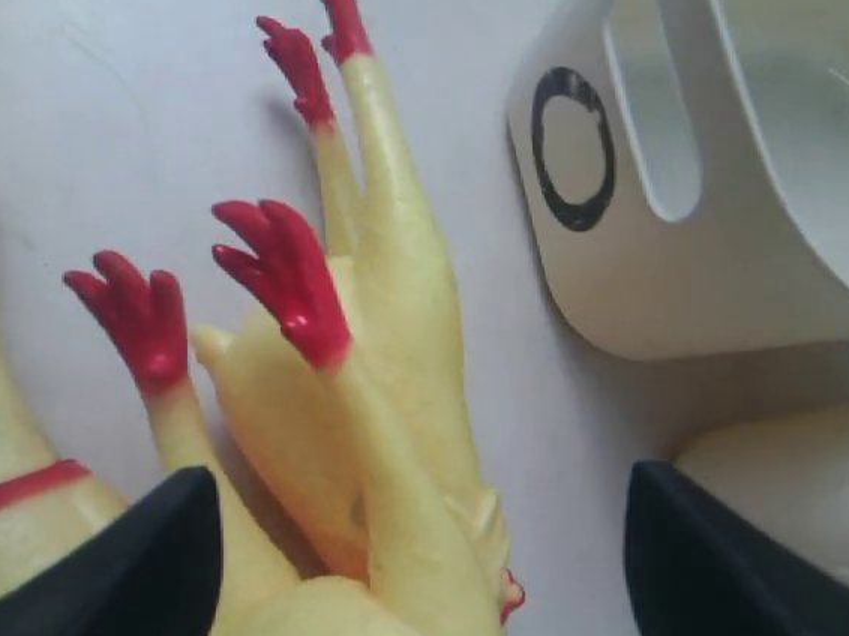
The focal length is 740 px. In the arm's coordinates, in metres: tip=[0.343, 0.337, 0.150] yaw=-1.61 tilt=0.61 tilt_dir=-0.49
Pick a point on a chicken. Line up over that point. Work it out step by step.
Chicken: at (389, 261)
Spot straight below the gripper: (316, 490)
Error right in the picture ≈ 0.016 m
Error up in the picture ≈ 0.067 m
Picture right, in the arm's axes = (cos(yaw), sin(yaw)) = (cos(-1.61), sin(-1.61)) = (-0.039, -0.999)
Picture up, in the arm's axes = (-sin(yaw), cos(yaw)) = (0.999, -0.039)
Move = error right · picture right + error up · picture up = 0.016 · (-0.039, -0.999) + 0.067 · (0.999, -0.039) = (0.066, -0.019) m
New position = tip + move = (0.343, 0.337) + (0.066, -0.019) = (0.409, 0.318) m
Distance to move = √(0.066² + (-0.019)²) = 0.069 m
Lined up to begin with (within 0.02 m)? 0.069 ≥ 0.02, so no
